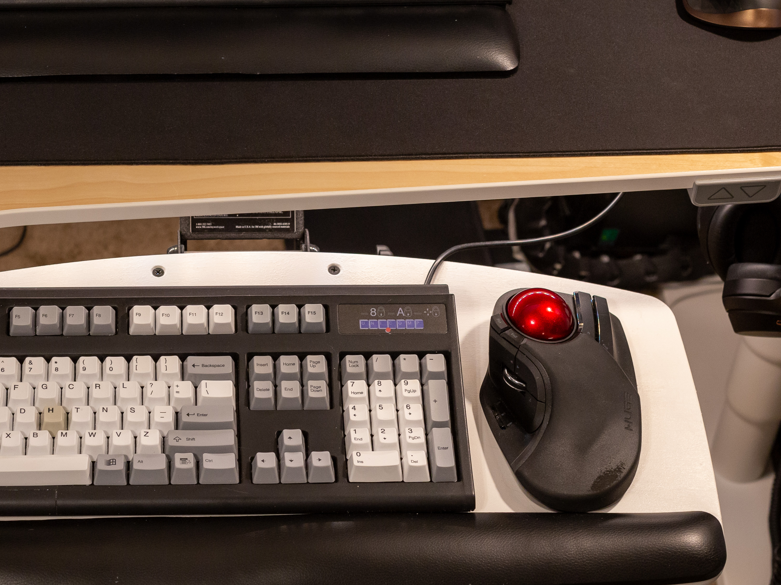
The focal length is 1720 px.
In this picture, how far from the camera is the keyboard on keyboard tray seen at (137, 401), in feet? 4.1
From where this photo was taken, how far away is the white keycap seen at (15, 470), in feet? 4.0
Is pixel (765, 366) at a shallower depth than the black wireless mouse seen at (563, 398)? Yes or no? no
